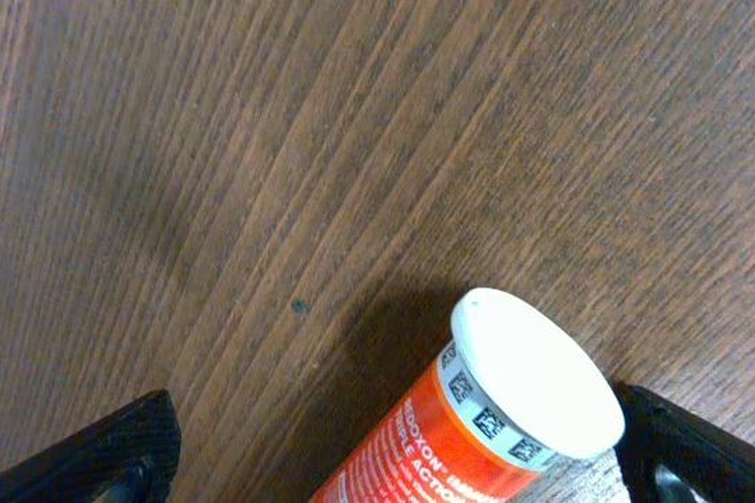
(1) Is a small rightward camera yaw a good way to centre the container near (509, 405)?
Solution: yes
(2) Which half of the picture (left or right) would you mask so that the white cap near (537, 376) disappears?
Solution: right
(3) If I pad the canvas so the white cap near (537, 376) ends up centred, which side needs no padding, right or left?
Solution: left
